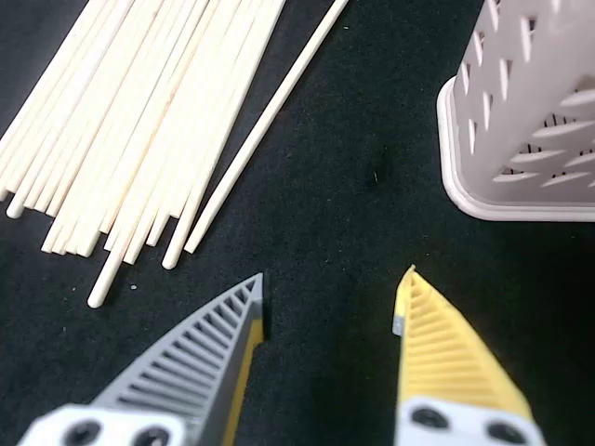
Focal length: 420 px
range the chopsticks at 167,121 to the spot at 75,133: 4.5 cm.
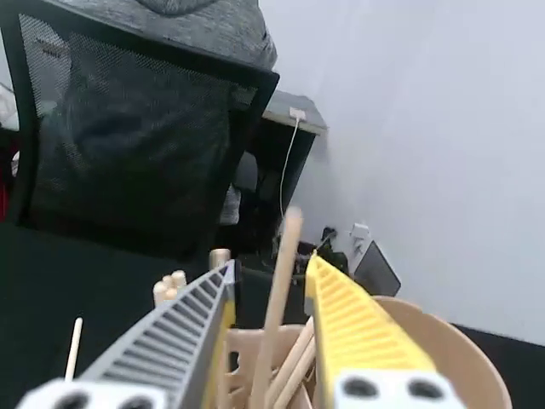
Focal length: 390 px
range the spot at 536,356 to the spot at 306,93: 127.9 cm.
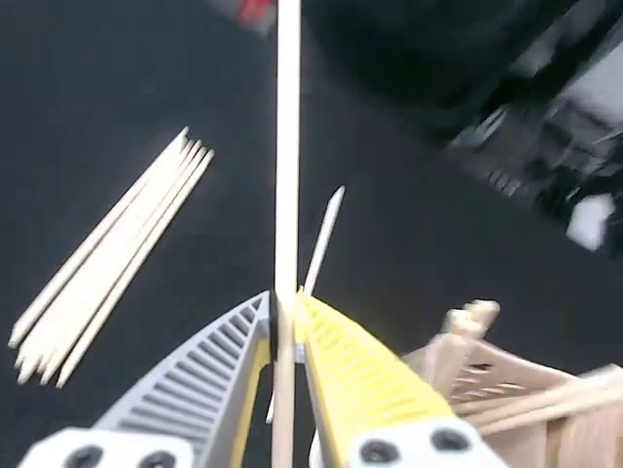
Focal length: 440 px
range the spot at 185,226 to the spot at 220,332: 25.9 cm.
